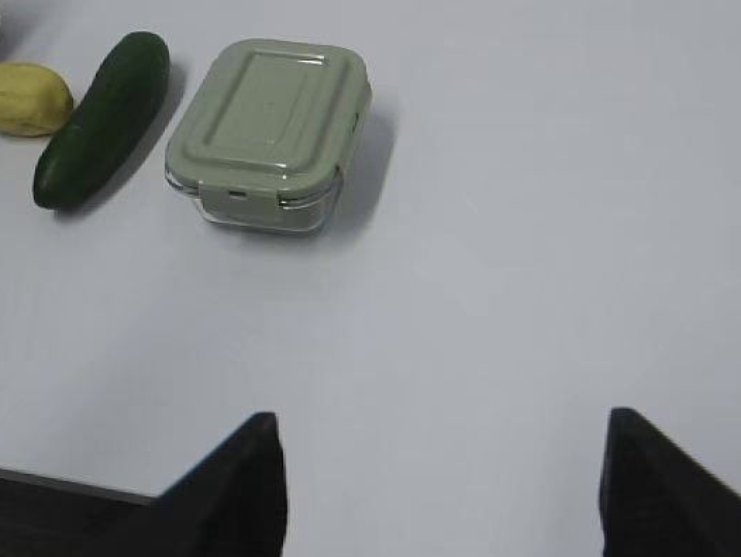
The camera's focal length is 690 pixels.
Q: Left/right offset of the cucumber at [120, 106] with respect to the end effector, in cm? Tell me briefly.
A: 21 centimetres left.
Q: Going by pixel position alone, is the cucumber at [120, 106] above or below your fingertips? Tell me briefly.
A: The cucumber at [120, 106] appears above the fingertips in the 2D image.
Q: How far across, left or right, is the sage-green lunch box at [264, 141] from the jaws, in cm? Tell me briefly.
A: Maybe 10 centimetres left.
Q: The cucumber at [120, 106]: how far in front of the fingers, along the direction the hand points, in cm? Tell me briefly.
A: 38 centimetres along the approach axis.
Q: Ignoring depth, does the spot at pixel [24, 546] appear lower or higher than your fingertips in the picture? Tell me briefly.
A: In the picture, the spot at pixel [24, 546] appears lower than the fingertips.
